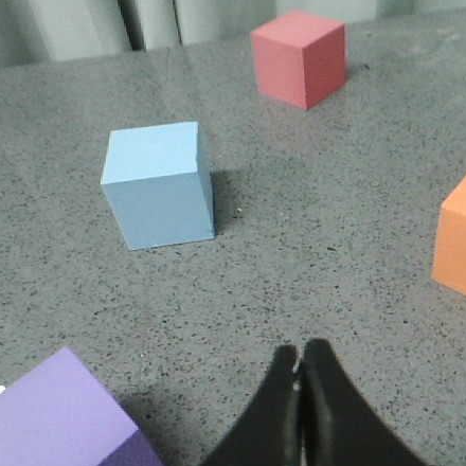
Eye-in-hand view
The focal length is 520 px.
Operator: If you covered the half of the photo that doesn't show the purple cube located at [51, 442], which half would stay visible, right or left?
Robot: left
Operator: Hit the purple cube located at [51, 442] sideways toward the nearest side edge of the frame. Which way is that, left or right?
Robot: left
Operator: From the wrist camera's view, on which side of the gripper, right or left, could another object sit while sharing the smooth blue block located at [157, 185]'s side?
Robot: left
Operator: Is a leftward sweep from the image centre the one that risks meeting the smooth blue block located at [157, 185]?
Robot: yes
